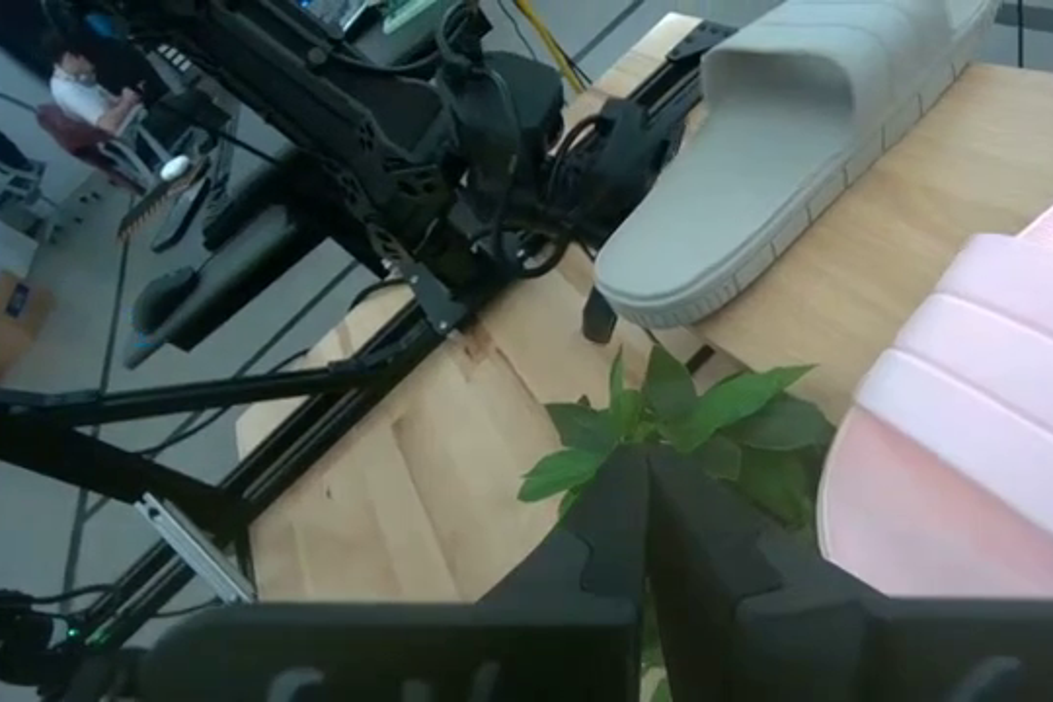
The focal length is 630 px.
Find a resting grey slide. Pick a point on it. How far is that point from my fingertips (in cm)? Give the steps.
Where the fingertips would meet: at (649, 463), depth ≈ 10.9 cm
Resting grey slide: at (825, 78), depth ≈ 28.1 cm
Ahead = object depth − fingertip depth = 28.1 − 10.9 = 17.2 cm
Right of the fingertips ≈ 9.6 cm
Down from the fingertips ≈ -14.3 cm
Straight-line distance = √(ahead² + right² + down²) = √(17.2² + 9.6² + (-14.3)²) = 24.3 cm
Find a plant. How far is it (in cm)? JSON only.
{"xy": [753, 431], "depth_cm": 23.5}
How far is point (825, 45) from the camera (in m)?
0.271
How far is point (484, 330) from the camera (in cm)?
64.4
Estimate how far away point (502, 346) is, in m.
0.617
